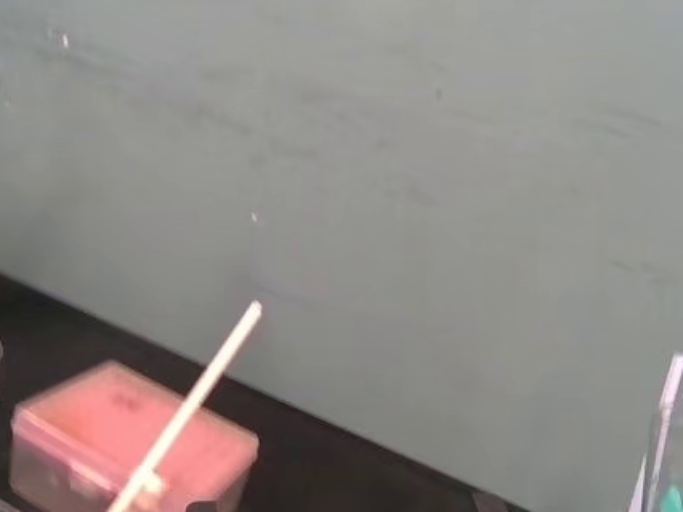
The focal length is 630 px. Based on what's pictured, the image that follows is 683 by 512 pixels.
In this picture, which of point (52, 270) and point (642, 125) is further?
point (52, 270)

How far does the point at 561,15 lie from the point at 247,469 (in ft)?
1.79

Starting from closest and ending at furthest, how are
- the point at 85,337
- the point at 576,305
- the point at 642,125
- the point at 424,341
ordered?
the point at 85,337 → the point at 642,125 → the point at 576,305 → the point at 424,341

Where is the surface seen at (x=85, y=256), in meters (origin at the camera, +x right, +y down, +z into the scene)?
(-0.369, 0.000, 0.893)

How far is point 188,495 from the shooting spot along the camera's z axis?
0.32 metres

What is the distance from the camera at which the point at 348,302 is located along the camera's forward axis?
78.9cm

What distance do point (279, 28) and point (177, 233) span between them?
293mm

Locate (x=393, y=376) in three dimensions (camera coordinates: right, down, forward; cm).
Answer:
(6.5, 15.2, 79.1)

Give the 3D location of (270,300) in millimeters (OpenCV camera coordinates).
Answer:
(-94, 59, 821)

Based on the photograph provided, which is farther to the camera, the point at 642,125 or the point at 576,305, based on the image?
the point at 576,305

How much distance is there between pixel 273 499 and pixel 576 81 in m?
0.51

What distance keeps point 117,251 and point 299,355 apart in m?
0.30

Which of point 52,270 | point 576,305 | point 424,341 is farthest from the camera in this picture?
point 52,270

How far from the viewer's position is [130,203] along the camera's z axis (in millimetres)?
853

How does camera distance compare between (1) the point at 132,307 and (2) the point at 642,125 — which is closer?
(2) the point at 642,125

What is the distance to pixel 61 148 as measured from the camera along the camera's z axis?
867 mm

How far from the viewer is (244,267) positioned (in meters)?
0.82

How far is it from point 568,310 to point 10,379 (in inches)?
22.16

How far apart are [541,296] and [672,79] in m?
0.25

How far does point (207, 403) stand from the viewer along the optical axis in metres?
0.49

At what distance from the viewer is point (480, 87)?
2.284 ft

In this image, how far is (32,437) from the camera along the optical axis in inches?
12.89

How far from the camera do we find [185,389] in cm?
50.4
